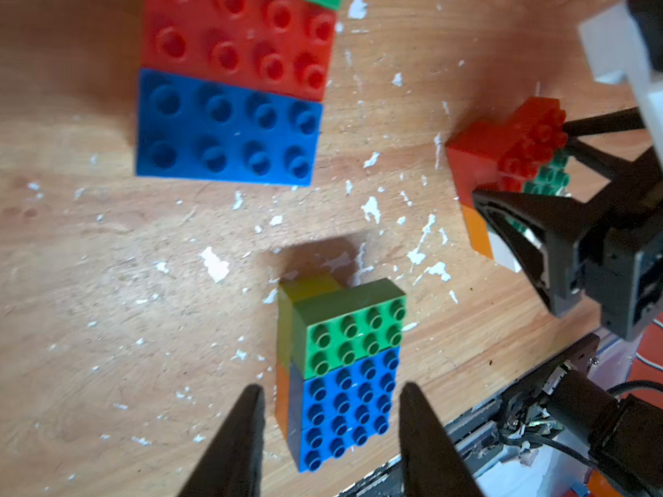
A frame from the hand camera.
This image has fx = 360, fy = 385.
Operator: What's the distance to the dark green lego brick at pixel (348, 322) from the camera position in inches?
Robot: 7.2 inches.
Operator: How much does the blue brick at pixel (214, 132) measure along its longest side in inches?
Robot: 2.4 inches.
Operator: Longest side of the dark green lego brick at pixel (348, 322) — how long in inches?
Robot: 2.5 inches.
